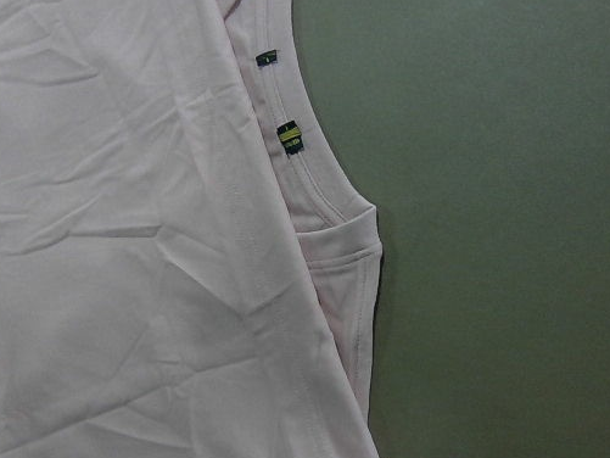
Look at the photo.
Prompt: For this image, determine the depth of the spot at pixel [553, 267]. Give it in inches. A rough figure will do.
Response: about 10 inches

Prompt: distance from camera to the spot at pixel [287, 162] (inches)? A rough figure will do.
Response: about 12 inches

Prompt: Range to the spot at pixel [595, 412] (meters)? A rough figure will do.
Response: about 0.24 meters

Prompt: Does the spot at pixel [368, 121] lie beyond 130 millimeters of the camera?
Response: yes

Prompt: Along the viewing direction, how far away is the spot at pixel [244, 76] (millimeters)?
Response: about 333 millimeters

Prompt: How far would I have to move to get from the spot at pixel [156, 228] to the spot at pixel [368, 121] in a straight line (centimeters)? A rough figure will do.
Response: about 14 centimeters

